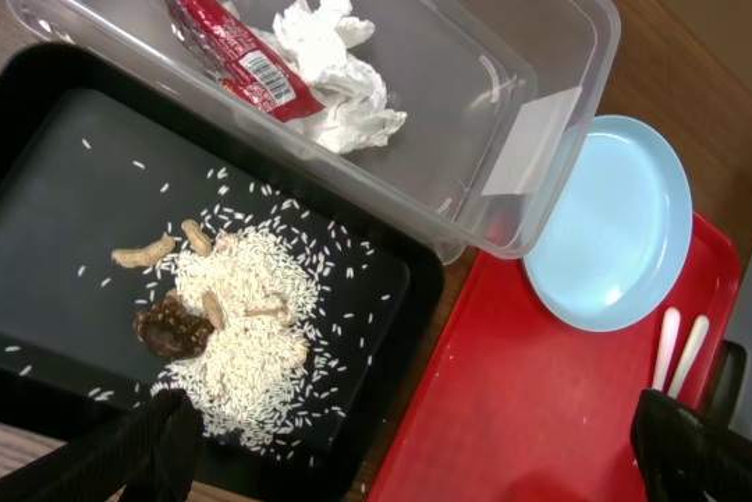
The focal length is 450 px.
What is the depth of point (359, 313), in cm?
33.0
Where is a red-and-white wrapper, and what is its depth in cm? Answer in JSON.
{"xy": [238, 60], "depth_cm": 24.6}
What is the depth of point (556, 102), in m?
0.311
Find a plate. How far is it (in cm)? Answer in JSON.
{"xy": [606, 257], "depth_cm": 41.9}
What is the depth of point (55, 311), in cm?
26.0
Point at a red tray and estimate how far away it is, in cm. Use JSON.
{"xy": [514, 432], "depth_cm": 38.5}
